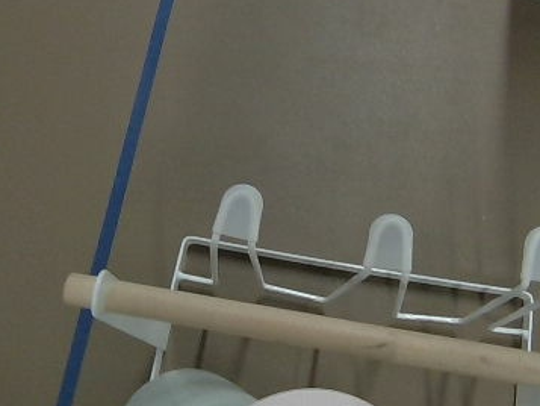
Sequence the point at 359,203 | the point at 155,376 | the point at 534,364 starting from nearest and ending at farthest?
the point at 534,364 → the point at 155,376 → the point at 359,203

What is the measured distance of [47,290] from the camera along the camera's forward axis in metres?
0.463

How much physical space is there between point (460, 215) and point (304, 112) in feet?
0.424

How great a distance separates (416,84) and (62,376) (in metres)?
0.312

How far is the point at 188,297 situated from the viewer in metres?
0.286

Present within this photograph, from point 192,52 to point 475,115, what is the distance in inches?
8.16

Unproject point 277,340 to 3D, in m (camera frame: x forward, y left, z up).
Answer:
(0.282, -0.003, -0.056)

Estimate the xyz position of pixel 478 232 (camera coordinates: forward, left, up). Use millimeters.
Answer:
(465, -140, -20)

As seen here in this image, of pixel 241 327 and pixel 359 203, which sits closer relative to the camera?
pixel 241 327

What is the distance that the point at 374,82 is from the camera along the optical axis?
501mm

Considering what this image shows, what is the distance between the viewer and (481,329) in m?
0.446

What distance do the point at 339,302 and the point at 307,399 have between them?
28.8 centimetres

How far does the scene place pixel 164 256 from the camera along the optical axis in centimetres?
46.7

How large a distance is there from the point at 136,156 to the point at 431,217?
20.7cm

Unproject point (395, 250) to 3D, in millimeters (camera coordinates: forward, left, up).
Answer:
(304, -55, -21)

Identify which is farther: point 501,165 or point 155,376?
point 501,165

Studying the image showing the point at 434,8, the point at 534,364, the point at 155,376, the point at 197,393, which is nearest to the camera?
the point at 534,364

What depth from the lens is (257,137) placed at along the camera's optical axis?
0.491 m

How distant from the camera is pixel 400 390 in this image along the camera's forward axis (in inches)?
17.18

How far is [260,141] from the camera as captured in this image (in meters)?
0.490

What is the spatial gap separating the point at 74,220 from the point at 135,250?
0.048m

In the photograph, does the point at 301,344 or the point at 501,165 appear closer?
the point at 301,344

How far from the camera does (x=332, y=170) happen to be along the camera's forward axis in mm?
482
